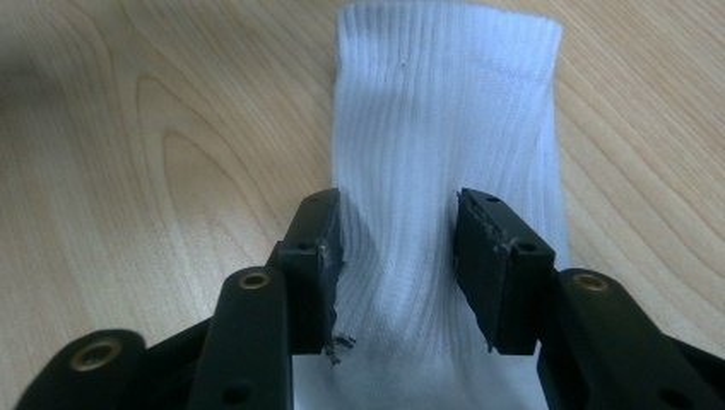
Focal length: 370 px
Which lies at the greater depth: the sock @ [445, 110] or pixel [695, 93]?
Pixel [695, 93]
